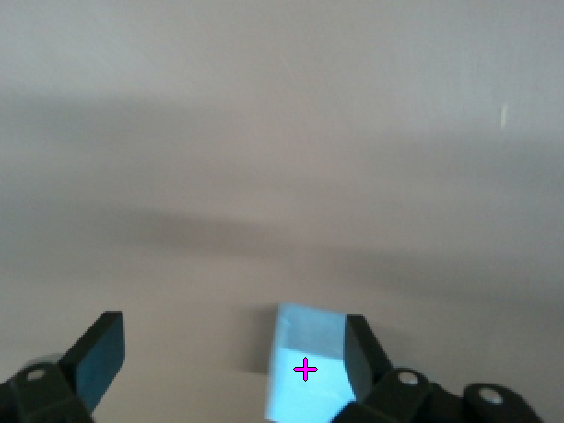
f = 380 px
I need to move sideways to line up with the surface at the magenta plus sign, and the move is 4.7 cm to the right.
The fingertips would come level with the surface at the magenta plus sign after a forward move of 12.0 cm.
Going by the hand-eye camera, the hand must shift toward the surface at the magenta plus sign down.
